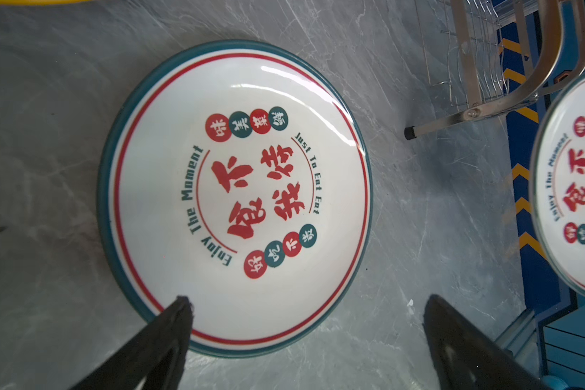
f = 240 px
Prompt: Turn this picture through a full turn: is the dish rack near column 482, row 44 then on the right or left of it?
1) right 2) left
Response: 1) right

Prompt: If this photo were printed on thin paper and viewed from the front, which side would the dish rack near column 482, row 44 be on, left or right?
1) right 2) left
Response: 1) right

